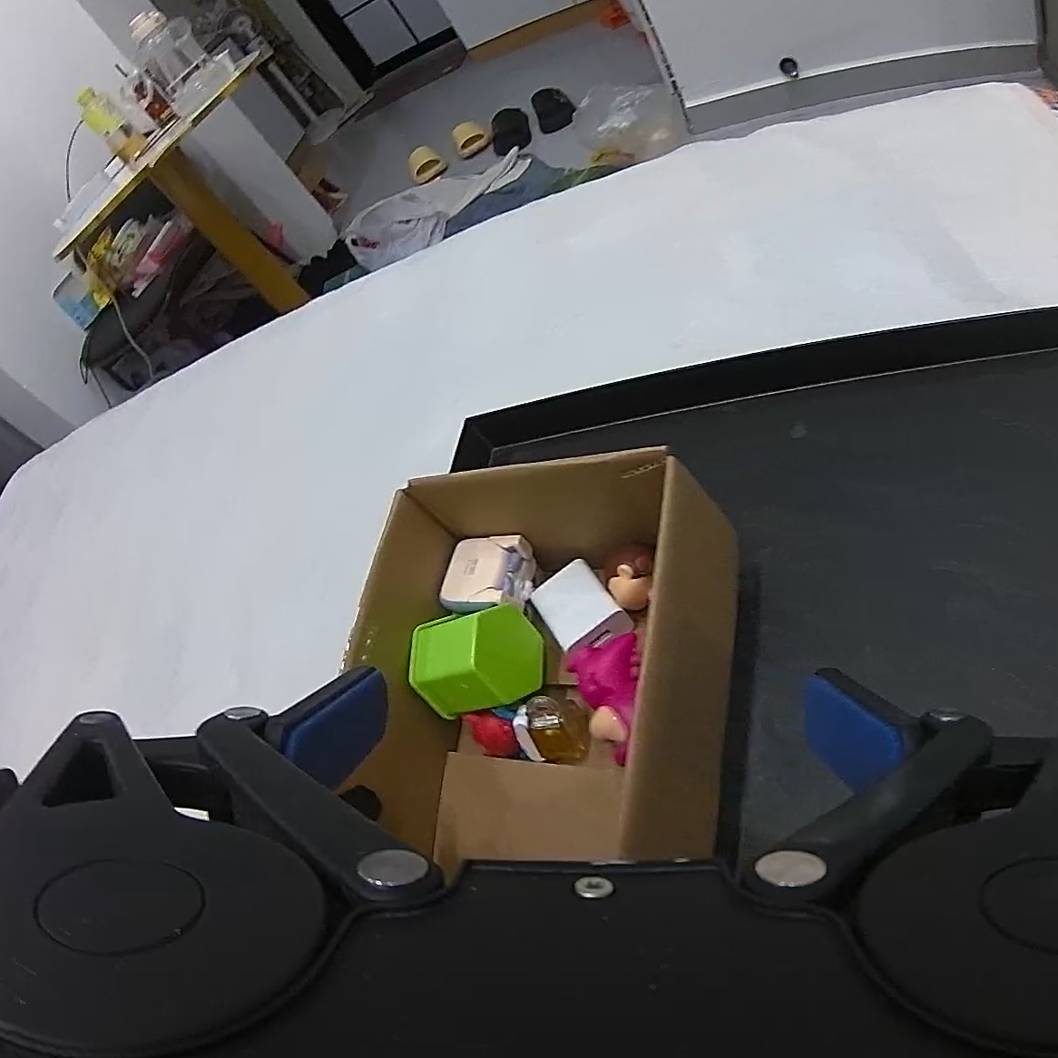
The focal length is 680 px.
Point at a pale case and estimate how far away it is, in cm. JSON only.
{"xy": [480, 568], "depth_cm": 34.3}
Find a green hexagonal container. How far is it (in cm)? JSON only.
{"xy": [475, 661], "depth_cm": 29.0}
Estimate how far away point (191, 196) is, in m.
1.008
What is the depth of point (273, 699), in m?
0.425
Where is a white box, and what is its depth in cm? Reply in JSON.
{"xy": [580, 607], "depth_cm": 32.9}
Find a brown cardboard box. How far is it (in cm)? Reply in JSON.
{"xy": [684, 639], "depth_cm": 25.1}
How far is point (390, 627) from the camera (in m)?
0.312
